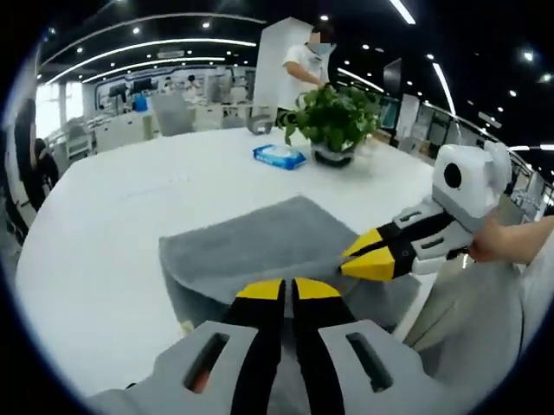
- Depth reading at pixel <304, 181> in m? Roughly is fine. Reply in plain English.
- From the look of it, pixel <304, 181> is 0.55 metres from the camera.
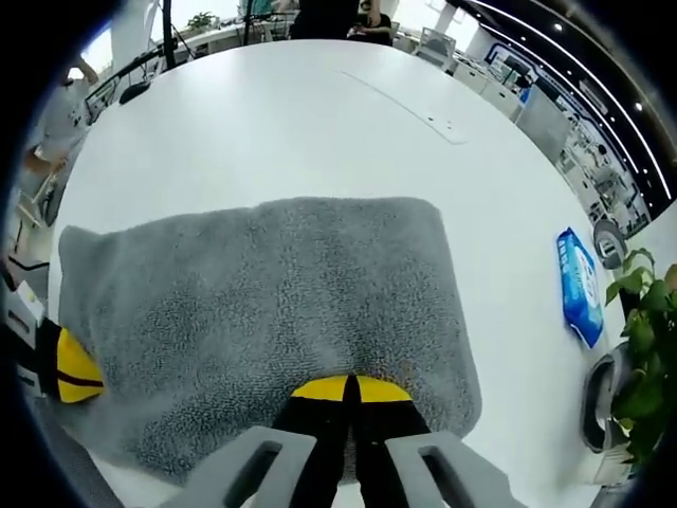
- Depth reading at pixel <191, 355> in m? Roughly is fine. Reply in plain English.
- From the look of it, pixel <191, 355> is 0.09 metres from the camera.
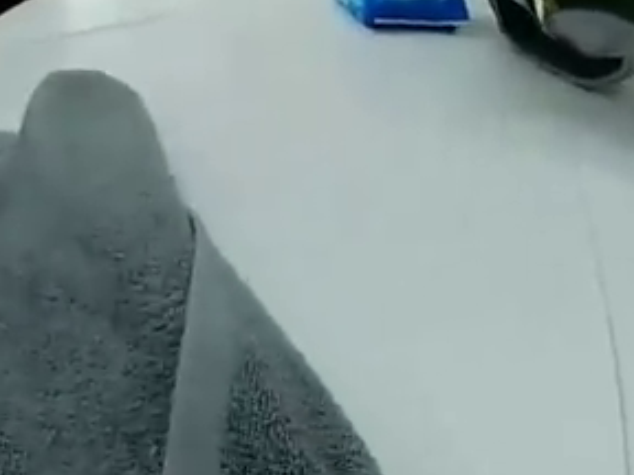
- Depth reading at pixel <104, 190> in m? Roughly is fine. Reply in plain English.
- From the look of it, pixel <104, 190> is 0.21 metres from the camera.
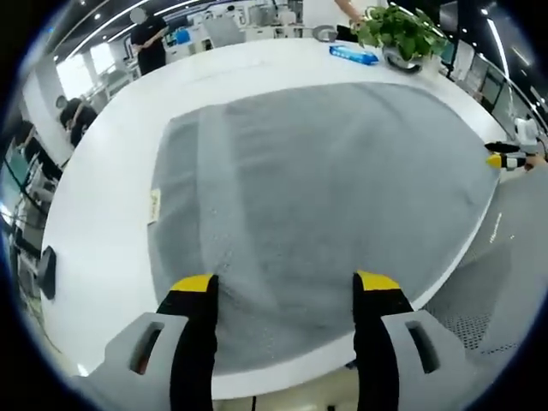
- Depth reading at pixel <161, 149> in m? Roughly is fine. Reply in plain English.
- From the look of it, pixel <161, 149> is 0.21 metres from the camera.
